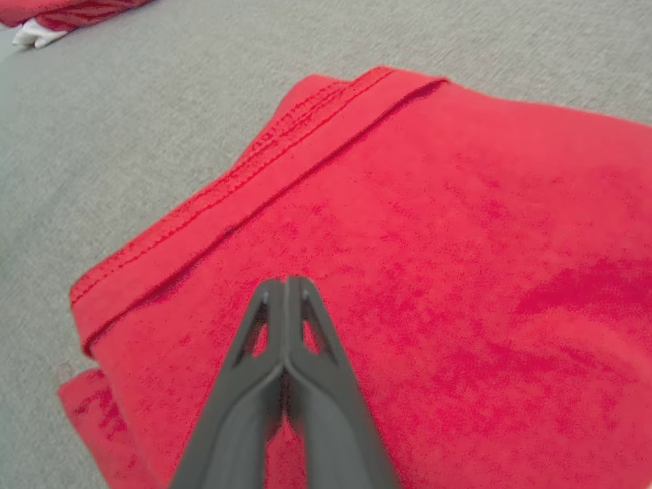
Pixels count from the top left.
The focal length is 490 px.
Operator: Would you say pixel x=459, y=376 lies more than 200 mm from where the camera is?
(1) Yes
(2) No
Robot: (2)
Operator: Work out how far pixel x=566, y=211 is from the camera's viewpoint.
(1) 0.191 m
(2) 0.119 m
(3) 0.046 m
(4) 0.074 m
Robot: (2)
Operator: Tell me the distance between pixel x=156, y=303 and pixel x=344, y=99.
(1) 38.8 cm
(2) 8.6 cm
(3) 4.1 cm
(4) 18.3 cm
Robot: (2)
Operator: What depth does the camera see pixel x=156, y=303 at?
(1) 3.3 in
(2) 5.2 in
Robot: (2)
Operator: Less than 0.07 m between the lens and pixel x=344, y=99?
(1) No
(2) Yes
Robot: (1)
